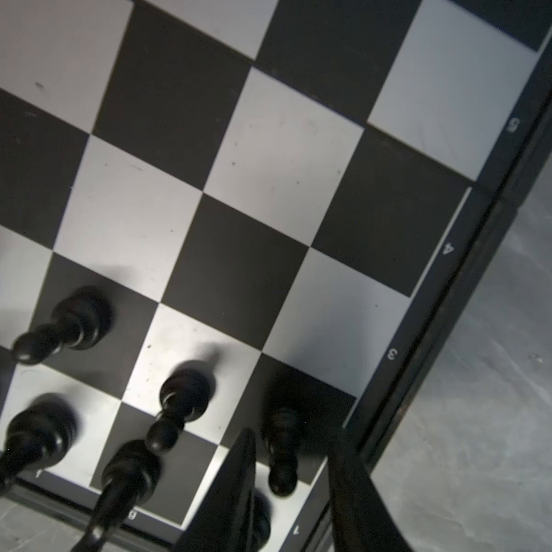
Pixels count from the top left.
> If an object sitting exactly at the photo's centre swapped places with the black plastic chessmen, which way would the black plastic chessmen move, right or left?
right
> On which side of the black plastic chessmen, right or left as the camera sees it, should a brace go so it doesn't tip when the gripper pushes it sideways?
left
